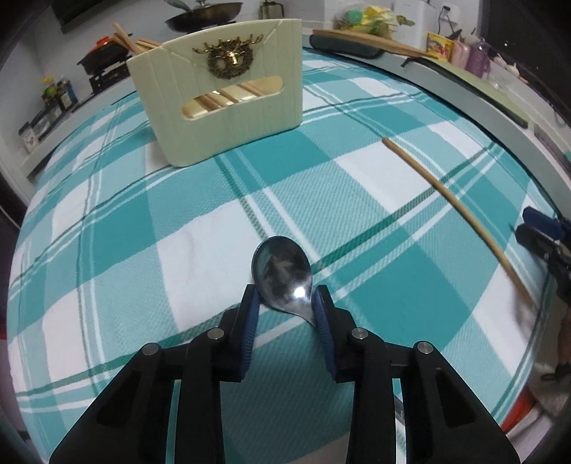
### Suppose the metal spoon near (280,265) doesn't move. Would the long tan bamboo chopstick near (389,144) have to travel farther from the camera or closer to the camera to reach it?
Closer

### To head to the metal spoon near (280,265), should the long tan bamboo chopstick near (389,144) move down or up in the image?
Down

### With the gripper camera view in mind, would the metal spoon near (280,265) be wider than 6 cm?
Nope

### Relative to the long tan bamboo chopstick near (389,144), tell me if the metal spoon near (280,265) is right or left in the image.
Left

